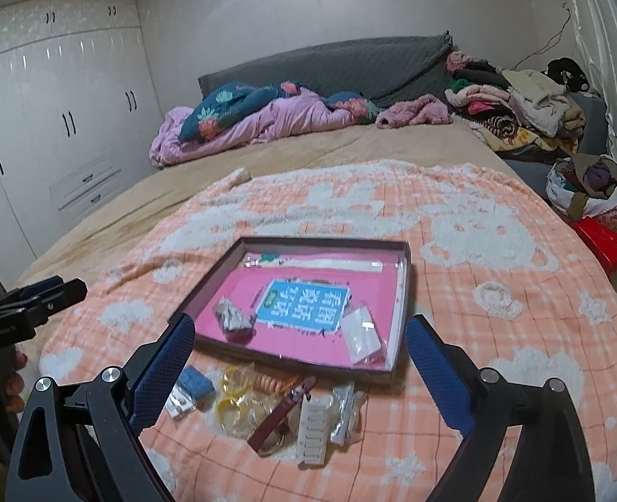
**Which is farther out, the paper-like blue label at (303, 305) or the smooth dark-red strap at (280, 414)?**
The paper-like blue label is the farther one.

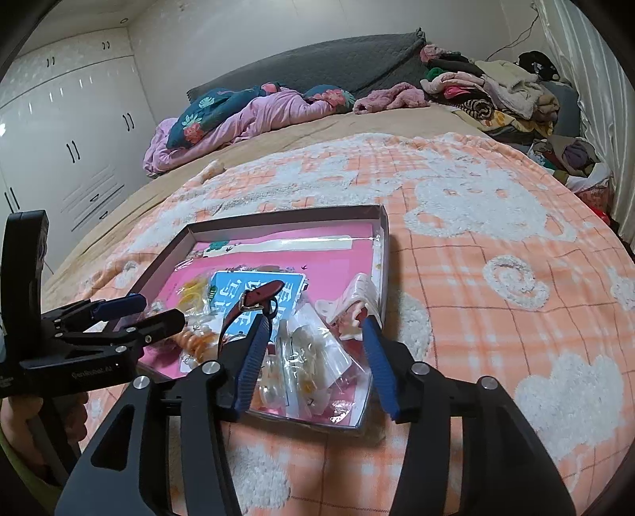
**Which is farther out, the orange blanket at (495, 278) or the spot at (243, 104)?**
The spot at (243, 104) is the farther one.

